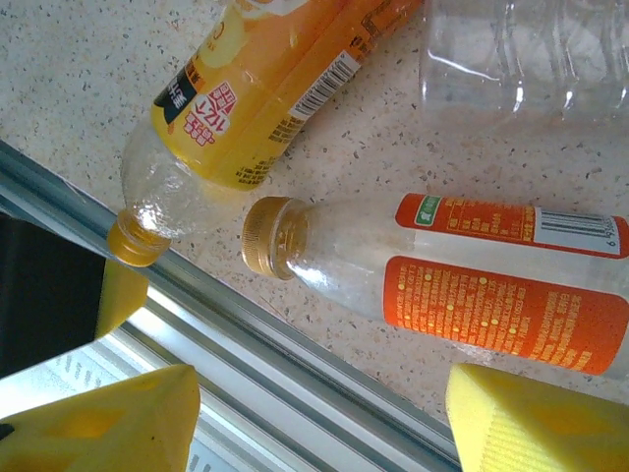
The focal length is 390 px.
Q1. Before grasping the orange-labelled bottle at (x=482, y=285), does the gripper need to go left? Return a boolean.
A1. false

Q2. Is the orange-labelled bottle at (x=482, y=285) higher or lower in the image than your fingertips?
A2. higher

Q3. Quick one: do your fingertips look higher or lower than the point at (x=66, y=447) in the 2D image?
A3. higher

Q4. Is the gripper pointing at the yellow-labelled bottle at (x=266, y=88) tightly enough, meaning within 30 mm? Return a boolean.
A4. false

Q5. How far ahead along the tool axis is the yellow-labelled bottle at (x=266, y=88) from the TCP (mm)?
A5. 93

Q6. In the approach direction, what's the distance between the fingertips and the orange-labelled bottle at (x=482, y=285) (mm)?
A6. 42

